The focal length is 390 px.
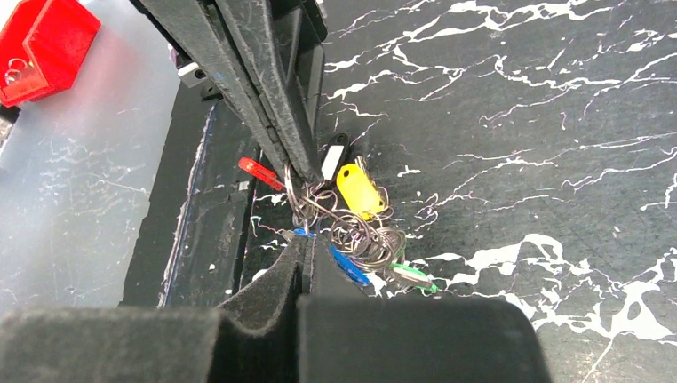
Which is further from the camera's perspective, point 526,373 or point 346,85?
point 346,85

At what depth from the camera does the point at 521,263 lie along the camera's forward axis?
22.0cm

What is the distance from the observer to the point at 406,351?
0.031 m

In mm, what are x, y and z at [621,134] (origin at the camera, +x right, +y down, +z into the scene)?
(167, -33, 230)

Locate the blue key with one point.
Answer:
[346, 267]

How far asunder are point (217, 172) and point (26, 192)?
12.98 inches

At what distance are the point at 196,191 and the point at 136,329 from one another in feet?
1.132

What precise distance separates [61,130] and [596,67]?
626mm

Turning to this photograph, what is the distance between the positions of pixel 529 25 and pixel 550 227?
162 millimetres

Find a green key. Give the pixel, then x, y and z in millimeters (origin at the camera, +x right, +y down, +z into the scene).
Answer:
(413, 274), at (46, 51, 239)

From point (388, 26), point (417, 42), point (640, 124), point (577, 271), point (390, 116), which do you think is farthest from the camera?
point (388, 26)

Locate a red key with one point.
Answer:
(258, 172)

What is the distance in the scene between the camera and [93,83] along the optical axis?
0.555m

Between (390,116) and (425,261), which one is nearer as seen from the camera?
(425,261)

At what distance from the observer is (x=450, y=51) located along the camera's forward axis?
31.1 centimetres

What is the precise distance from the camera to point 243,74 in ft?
0.449

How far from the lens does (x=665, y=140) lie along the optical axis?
0.220 m

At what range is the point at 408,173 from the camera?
27.5 centimetres

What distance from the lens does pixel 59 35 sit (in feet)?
1.868

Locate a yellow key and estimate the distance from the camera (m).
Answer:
(361,189), 0.271 m

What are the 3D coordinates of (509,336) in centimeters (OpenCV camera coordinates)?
(1.4, 1.2, 3.2)
